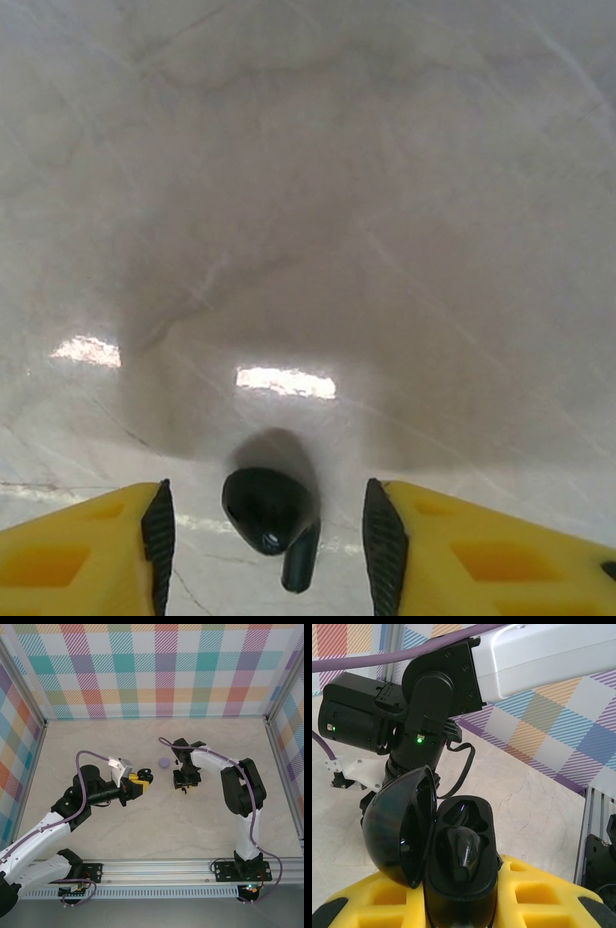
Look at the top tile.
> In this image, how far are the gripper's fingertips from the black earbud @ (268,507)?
0.001 meters.
